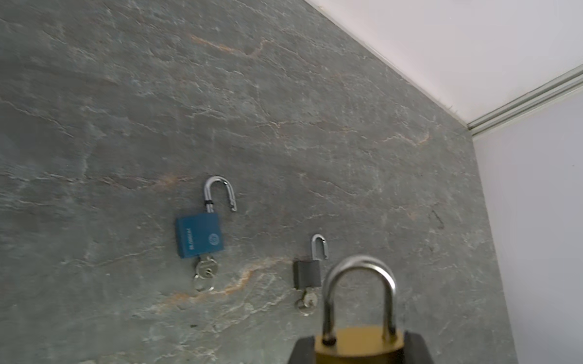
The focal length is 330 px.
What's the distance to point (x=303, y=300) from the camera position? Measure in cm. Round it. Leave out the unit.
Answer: 37
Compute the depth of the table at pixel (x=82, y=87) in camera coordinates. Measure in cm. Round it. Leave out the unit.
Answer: 32
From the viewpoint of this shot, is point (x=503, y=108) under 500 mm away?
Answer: No.
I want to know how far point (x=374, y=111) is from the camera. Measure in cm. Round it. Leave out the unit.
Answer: 57
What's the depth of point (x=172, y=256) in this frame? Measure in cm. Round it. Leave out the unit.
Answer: 32
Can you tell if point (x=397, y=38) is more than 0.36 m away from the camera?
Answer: Yes.
